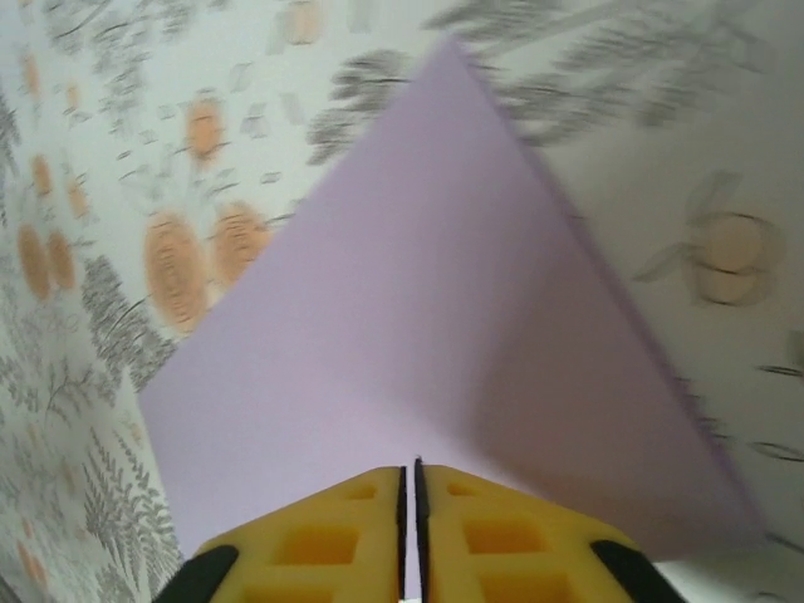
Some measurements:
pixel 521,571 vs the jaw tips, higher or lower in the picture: lower
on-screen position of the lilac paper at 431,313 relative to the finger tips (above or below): above
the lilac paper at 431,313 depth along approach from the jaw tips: 25 mm
